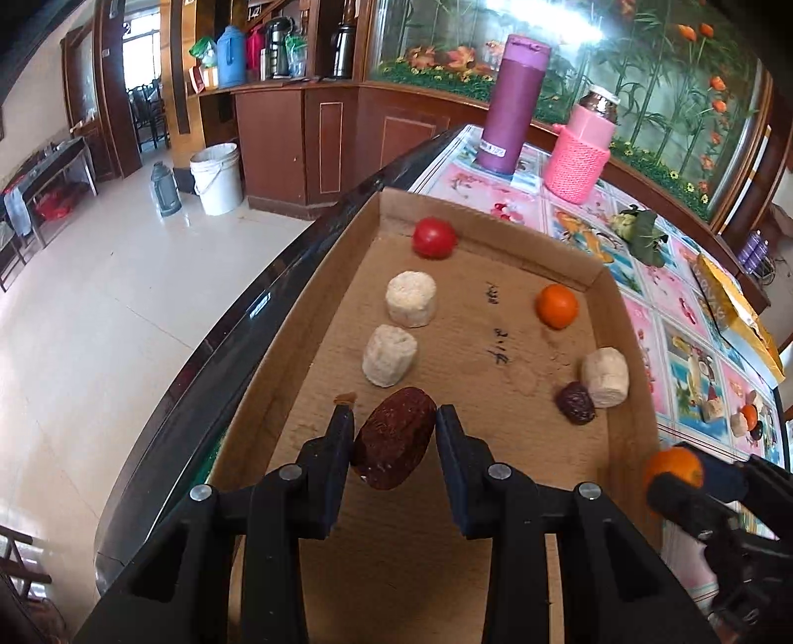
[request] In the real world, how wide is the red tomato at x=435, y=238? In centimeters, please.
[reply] 3.4 cm
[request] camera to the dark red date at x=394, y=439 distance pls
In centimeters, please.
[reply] 10.6 cm
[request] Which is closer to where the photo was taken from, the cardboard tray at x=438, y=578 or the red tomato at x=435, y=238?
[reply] The cardboard tray
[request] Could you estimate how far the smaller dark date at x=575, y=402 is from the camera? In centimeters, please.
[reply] 15.1 cm
